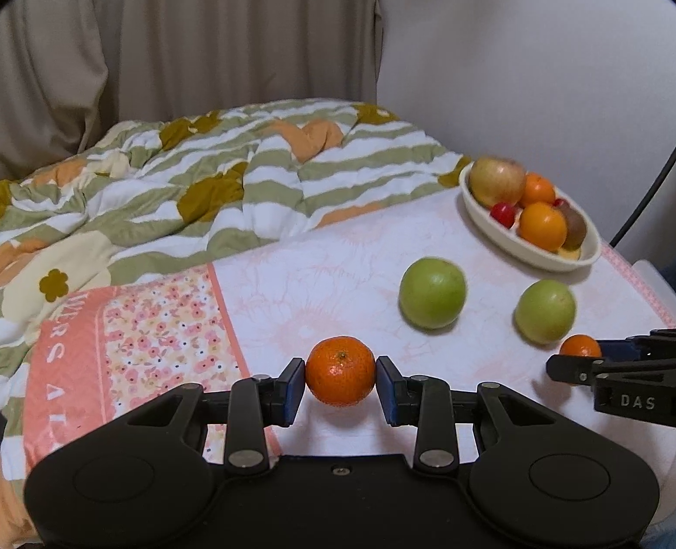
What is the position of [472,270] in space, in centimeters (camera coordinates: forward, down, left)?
(29.3, -0.5, -12.9)

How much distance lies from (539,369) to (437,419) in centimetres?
20.2

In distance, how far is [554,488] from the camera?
41mm

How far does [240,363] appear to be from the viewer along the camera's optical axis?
0.213 metres

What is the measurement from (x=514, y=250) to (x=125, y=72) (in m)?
1.299

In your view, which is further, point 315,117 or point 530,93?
point 315,117

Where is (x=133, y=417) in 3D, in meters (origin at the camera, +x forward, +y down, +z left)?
(0.072, 0.040, 0.059)

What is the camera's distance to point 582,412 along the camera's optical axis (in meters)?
0.192

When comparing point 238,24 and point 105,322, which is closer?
point 105,322

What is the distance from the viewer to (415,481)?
5.3 centimetres

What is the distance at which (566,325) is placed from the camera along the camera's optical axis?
0.212m

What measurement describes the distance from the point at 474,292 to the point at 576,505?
0.830ft

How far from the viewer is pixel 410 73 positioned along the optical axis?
3.540 feet

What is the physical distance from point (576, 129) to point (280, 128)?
817mm

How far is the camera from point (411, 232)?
1.063ft

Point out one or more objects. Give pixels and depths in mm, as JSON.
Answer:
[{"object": "small mandarin", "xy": [341, 370], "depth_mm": 137}]

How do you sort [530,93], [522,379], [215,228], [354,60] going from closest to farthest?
[522,379] → [215,228] → [530,93] → [354,60]

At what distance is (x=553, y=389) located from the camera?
20.8 centimetres
